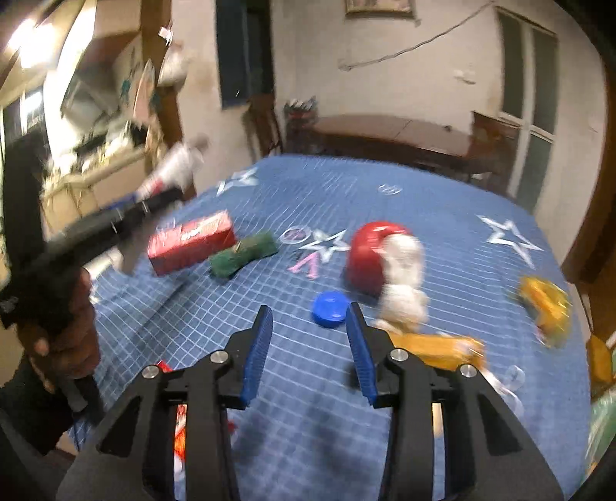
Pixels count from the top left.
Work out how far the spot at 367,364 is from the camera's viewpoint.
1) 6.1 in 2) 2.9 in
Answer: 2
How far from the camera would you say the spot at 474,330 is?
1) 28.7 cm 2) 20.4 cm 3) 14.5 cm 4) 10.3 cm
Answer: 2
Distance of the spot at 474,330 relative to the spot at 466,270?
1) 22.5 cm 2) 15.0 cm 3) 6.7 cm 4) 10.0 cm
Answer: 4
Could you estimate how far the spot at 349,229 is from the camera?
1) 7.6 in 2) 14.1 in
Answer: 2
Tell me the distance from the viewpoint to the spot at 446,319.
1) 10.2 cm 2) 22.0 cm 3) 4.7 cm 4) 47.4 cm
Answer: 2
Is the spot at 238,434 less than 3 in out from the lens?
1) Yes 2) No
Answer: 2
